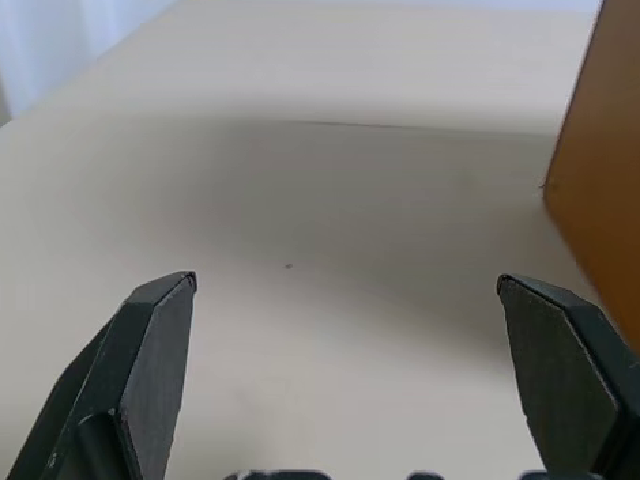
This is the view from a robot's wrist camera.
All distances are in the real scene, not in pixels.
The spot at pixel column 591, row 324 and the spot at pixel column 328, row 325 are 13 cm apart.
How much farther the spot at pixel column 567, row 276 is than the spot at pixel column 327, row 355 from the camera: 5 cm.
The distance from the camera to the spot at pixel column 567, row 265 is 25 cm.
